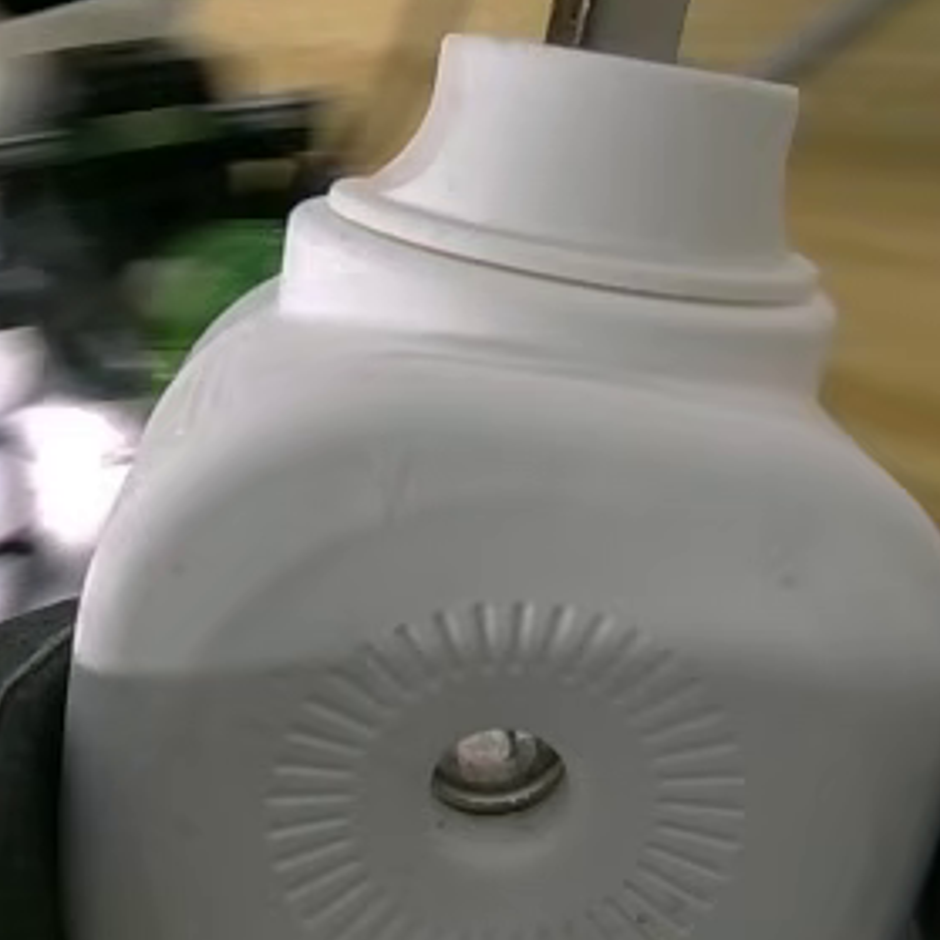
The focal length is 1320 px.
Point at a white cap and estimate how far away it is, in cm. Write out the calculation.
Pixel: (574, 166)
Endpoints: (567, 277), (605, 54)
Apparent span = sqrt((605 - 567)**2 + (277 - 54)**2) = 226 px
Physical span ~ 1.3 cm
Distance from the camera = focal length * physical span / apparent span = 1320 * 1.3 / 226 = 7.6 cm
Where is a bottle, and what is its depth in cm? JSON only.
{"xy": [520, 692], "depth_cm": 7.9}
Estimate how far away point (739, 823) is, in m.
0.081
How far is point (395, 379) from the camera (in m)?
0.075
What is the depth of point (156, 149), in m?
0.252
